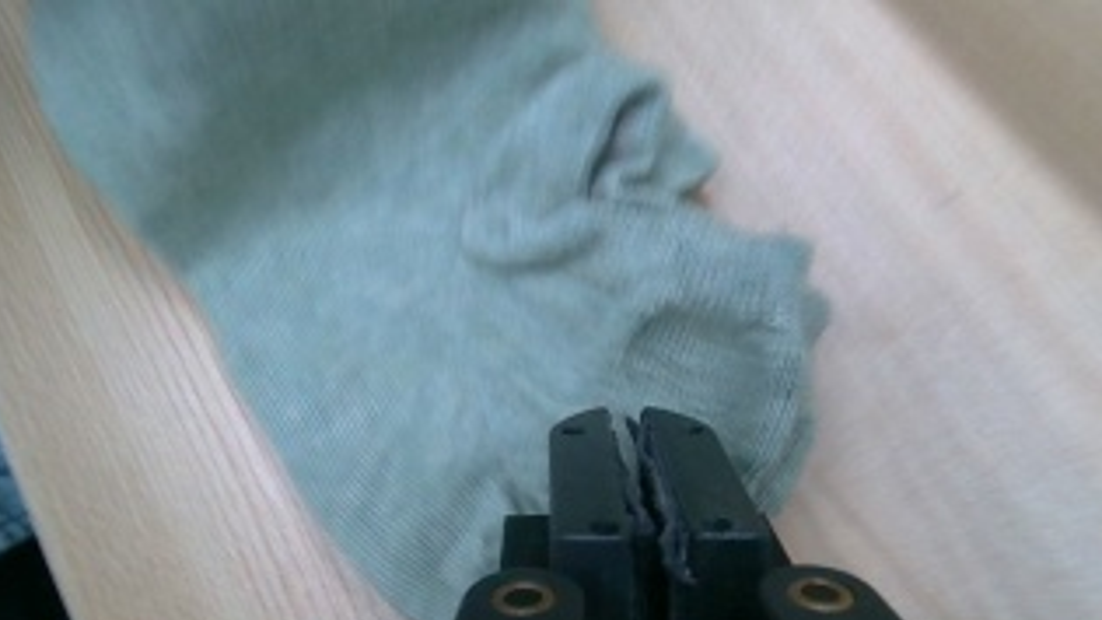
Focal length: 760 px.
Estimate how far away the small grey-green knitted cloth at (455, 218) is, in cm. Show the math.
Real size ≈ 8.4 cm
Endpoints: (231, 373), (655, 81)
Size in the image = √((655 - 231)² + (373 - 81)²) = 515 px
Distance = focal length · real size / size in the image = 760 · 8.4 / 515 = 12.4 cm
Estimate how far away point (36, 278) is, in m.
0.141
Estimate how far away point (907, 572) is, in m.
0.109
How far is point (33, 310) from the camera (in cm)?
14.0
